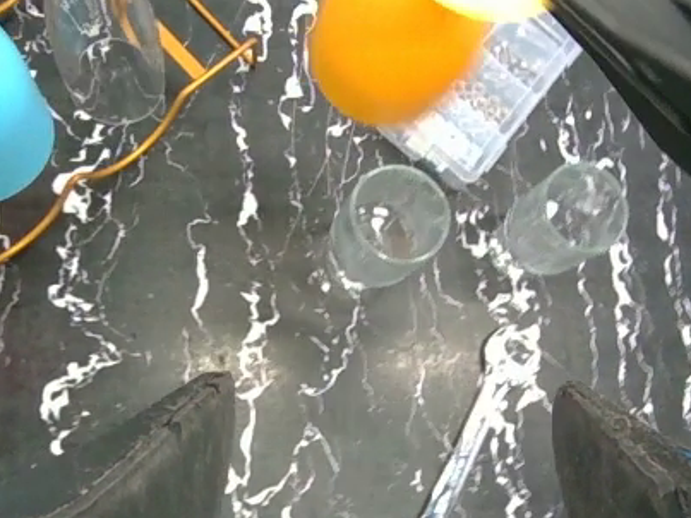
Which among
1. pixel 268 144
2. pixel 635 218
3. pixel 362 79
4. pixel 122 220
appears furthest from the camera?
pixel 635 218

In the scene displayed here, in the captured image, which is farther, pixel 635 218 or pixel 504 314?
pixel 635 218

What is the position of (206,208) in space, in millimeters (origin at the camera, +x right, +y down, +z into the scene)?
(-104, -37, 576)

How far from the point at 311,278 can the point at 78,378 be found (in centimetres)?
18.1

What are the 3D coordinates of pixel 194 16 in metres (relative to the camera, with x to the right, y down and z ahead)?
(-0.119, -0.193, 0.615)

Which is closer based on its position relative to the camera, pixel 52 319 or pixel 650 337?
pixel 52 319

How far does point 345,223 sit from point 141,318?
17.0 cm

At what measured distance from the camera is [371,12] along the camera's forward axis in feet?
1.020

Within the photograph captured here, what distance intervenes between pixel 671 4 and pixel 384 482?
0.412 m

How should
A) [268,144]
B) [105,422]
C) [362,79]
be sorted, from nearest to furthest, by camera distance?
[362,79]
[105,422]
[268,144]

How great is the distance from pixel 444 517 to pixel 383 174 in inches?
10.25

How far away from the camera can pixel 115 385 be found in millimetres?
529

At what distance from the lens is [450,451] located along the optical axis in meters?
0.561

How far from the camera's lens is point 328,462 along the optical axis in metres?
0.542

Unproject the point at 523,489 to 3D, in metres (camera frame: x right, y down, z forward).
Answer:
(0.140, 0.181, 0.564)

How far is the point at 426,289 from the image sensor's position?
1.945ft

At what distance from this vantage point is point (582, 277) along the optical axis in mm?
623

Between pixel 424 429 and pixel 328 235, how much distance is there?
0.168 meters

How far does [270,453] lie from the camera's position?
0.536 metres

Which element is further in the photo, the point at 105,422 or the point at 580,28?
the point at 105,422

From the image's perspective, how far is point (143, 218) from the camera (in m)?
0.564

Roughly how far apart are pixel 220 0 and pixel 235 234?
198 millimetres

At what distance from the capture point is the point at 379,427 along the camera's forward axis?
55.6cm
